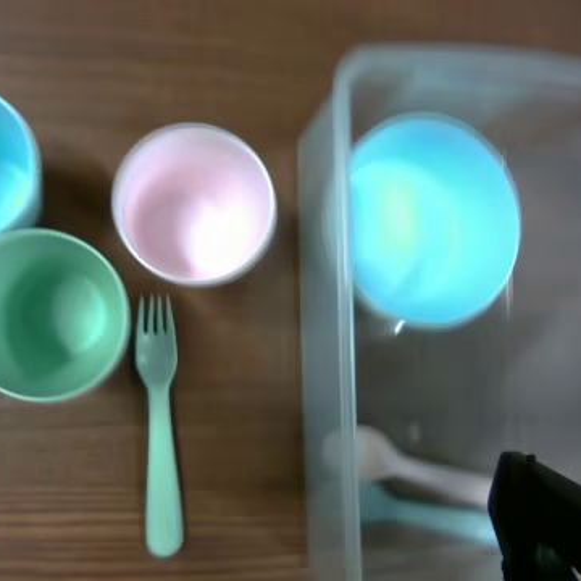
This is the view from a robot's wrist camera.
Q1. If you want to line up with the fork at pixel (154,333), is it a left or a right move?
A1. Left

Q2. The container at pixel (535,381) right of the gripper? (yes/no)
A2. Yes

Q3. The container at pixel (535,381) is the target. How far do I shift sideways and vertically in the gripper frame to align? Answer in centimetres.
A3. 22cm to the right, then 16cm down

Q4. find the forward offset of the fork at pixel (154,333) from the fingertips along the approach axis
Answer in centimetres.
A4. 21cm

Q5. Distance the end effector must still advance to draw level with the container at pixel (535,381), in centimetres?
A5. 25cm

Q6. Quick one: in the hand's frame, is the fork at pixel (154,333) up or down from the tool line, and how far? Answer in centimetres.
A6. 9cm down

